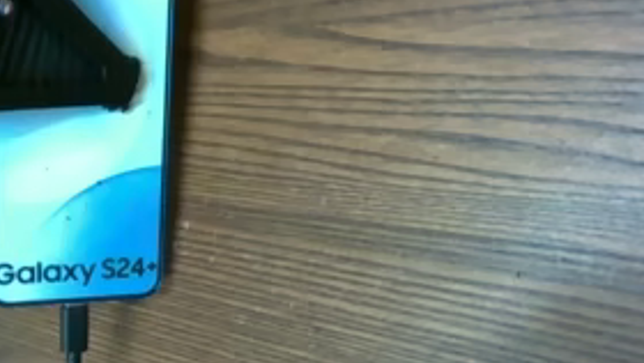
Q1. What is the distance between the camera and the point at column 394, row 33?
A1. Approximately 11.5 inches.

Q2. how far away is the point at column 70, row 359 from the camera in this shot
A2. That's 12.5 inches.

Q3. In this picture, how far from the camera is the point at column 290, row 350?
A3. Looks like 11.9 inches.

